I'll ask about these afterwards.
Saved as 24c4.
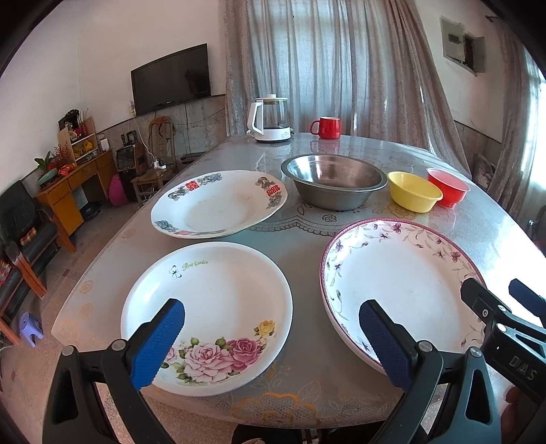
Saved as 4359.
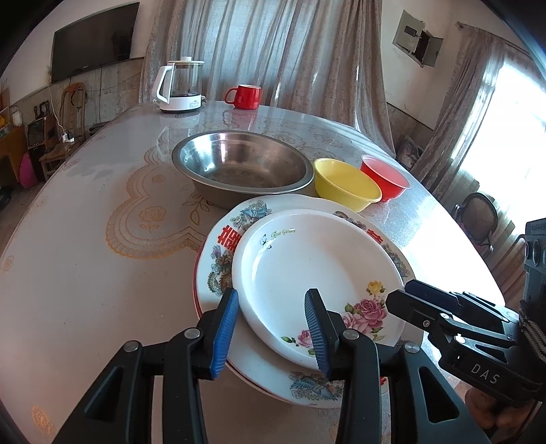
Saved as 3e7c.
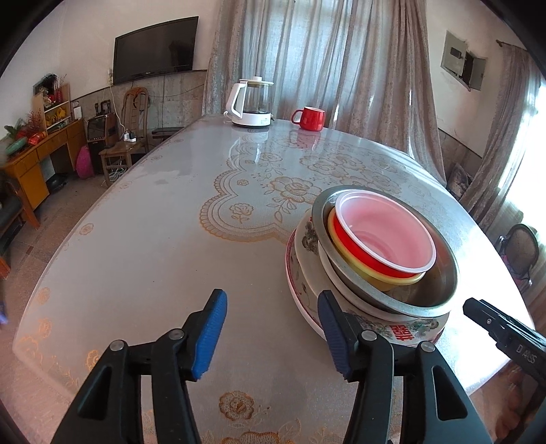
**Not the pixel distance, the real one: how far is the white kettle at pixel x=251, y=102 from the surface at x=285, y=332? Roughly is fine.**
about 65 cm

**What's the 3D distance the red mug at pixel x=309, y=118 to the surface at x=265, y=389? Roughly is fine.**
about 78 cm

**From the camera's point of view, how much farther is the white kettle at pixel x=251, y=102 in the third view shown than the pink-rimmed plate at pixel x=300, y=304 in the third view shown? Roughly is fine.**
about 41 cm

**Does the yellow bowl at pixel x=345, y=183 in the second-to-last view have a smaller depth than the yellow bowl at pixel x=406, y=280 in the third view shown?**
no

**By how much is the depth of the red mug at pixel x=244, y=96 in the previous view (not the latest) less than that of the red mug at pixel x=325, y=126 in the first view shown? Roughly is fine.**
13 cm

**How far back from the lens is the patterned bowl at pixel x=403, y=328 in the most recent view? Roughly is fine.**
about 14 cm

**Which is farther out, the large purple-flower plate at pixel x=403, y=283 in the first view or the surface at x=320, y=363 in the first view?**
the large purple-flower plate at pixel x=403, y=283 in the first view

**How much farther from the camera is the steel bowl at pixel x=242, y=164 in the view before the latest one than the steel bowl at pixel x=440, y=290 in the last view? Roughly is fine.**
14 cm

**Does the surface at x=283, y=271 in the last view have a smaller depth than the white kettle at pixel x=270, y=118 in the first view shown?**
yes

